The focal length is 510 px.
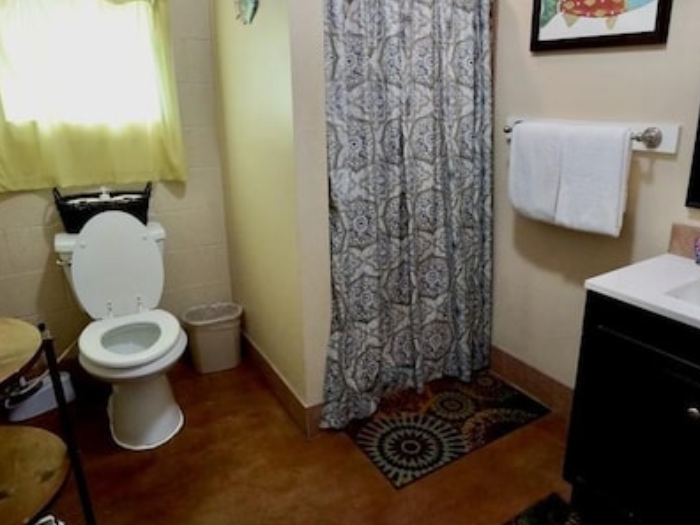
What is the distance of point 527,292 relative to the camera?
7.40 feet

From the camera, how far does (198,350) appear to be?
107 inches

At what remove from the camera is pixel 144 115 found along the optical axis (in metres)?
2.51

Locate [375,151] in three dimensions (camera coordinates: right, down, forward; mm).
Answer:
(111, -452, 2033)

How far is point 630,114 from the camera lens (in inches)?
65.8

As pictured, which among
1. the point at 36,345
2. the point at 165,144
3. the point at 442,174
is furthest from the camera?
the point at 165,144

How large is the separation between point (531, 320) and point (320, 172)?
1169 millimetres

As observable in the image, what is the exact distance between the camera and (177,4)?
2.47 meters

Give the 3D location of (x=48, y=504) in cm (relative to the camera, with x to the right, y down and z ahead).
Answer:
(-66, 54, 127)

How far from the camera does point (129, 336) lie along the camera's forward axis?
240 cm

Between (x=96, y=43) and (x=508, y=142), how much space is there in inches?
73.7

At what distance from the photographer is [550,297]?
7.03ft

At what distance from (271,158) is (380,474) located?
51.4 inches

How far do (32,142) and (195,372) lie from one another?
4.25 ft

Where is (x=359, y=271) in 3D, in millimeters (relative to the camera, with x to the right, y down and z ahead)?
(50, 33, 2122)

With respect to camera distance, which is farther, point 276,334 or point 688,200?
point 276,334

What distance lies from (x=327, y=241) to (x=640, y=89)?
1.27m

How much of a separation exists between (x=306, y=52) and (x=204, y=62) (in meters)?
1.01

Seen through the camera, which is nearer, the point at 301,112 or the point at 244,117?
the point at 301,112

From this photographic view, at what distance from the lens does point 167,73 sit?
2484mm

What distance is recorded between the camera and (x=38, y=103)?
7.71 ft

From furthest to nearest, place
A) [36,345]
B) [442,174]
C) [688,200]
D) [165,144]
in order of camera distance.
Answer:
[165,144] > [442,174] > [688,200] > [36,345]

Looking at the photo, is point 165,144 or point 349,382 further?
point 165,144
